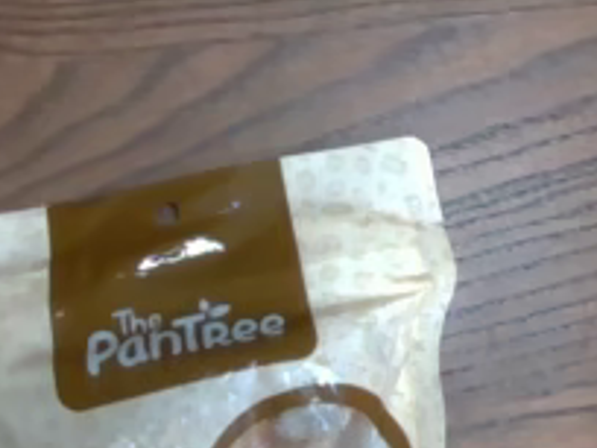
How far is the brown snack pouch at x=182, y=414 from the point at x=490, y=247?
106 mm

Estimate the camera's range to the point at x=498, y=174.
295 mm

